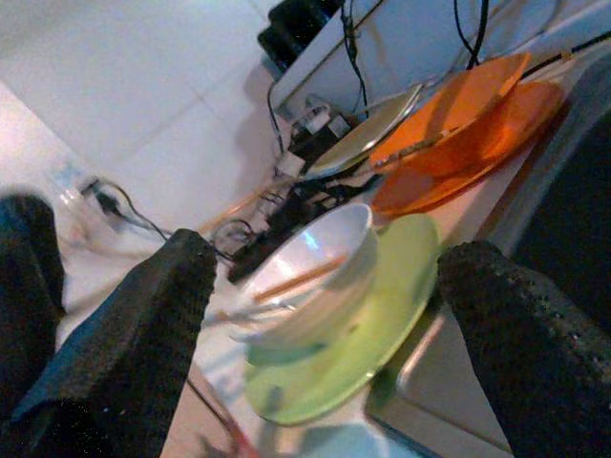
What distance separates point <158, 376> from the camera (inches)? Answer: Roughly 2.7 in.
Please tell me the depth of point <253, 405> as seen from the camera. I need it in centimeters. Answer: Roughly 31.4 cm.
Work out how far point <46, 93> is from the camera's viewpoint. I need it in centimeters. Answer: Roughly 72.5 cm.
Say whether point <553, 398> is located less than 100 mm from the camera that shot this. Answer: Yes.
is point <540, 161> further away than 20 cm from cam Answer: Yes.
